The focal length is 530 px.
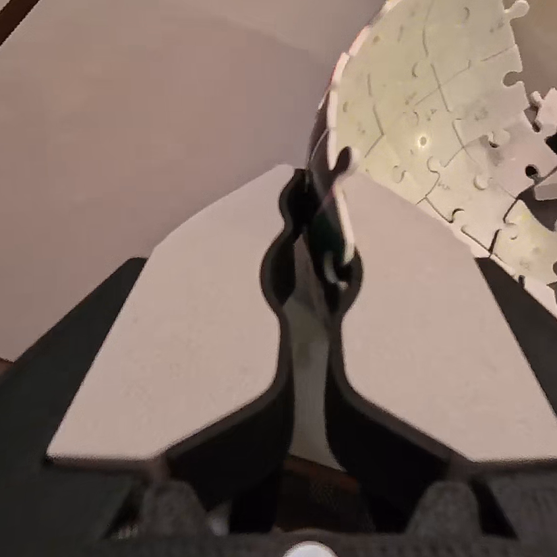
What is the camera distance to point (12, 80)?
171mm

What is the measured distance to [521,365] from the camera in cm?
7.4

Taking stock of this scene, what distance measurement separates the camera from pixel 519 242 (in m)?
0.187

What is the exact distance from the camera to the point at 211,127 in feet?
0.603

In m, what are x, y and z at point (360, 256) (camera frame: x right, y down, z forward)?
(0.015, -0.005, 0.094)

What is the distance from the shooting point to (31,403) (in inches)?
2.92

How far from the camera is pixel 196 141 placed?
0.181 m

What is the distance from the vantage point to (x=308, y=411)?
0.161 meters

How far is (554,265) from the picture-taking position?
7.67 inches

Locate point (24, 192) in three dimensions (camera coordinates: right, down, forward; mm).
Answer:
(-74, -27, 161)

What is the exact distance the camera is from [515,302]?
0.274ft

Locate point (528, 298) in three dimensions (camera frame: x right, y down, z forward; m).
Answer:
(0.041, 0.002, 0.084)
